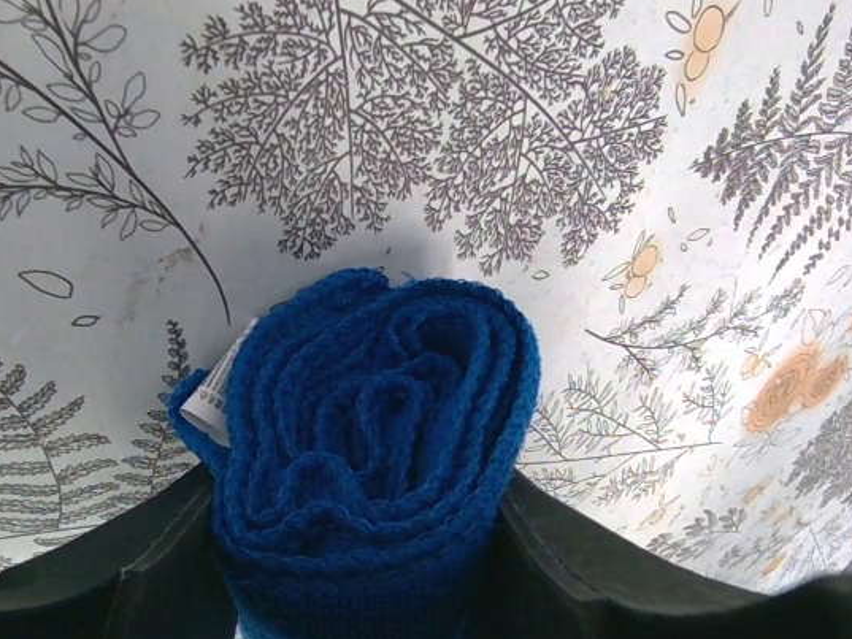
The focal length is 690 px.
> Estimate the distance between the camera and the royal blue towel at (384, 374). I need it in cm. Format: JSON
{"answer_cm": 12.0}
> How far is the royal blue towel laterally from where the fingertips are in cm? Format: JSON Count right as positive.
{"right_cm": 0.6}
